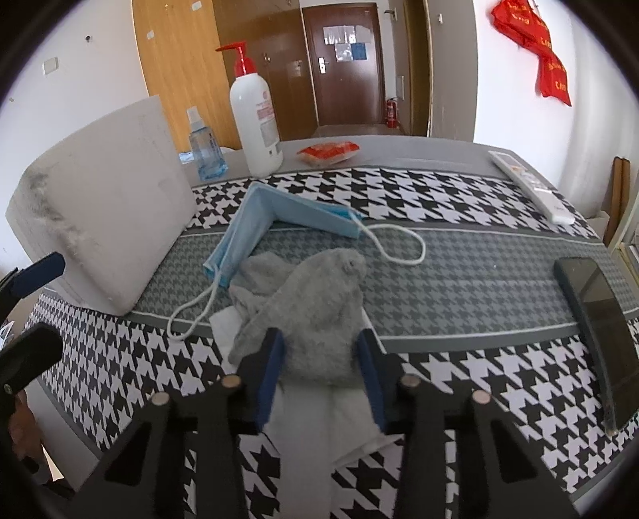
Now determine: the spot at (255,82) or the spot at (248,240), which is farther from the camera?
the spot at (255,82)
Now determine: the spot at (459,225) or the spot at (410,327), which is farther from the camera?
the spot at (459,225)
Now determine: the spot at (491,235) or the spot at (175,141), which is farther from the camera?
the spot at (175,141)
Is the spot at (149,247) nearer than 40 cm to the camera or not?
yes
